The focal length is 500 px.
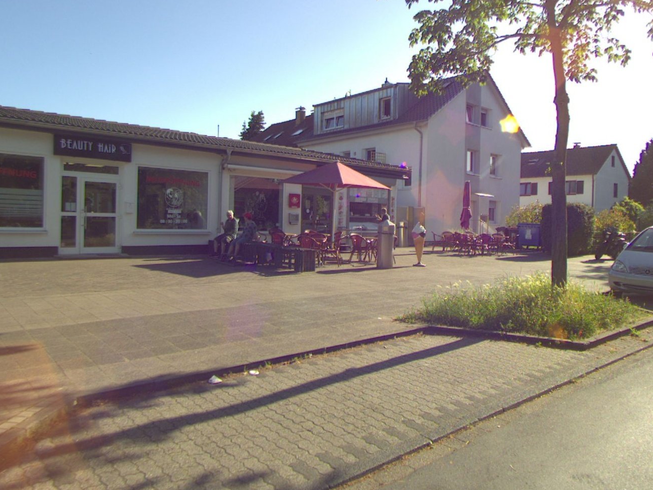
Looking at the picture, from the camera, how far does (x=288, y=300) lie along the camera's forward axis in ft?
27.0

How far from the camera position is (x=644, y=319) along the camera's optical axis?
25.6ft

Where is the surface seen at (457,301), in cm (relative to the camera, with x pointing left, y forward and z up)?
(-194, 752, -80)

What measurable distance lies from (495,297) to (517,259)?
10834mm

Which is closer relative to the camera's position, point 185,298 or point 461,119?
point 185,298

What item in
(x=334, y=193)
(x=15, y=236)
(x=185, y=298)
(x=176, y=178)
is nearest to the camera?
(x=185, y=298)

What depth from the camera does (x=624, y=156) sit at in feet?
163

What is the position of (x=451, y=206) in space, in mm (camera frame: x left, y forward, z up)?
(-6860, 27770, 2094)

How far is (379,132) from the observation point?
2882cm

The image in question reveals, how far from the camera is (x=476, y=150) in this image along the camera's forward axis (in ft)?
97.3

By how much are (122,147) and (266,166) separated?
4.76 metres

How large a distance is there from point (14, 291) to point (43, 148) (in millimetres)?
5617

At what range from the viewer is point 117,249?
1395 cm

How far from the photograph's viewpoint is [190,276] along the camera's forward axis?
1058cm

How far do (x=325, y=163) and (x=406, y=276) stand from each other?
511cm

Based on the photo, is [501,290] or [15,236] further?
[15,236]

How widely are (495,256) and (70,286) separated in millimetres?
14984

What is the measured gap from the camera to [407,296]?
910 centimetres

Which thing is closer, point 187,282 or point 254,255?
point 187,282

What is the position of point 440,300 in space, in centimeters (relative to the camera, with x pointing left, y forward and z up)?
(-168, 752, -79)

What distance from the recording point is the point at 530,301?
783cm

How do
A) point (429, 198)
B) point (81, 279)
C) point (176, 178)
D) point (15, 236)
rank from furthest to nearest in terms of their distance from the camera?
point (429, 198), point (176, 178), point (15, 236), point (81, 279)

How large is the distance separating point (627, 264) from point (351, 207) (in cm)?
1342
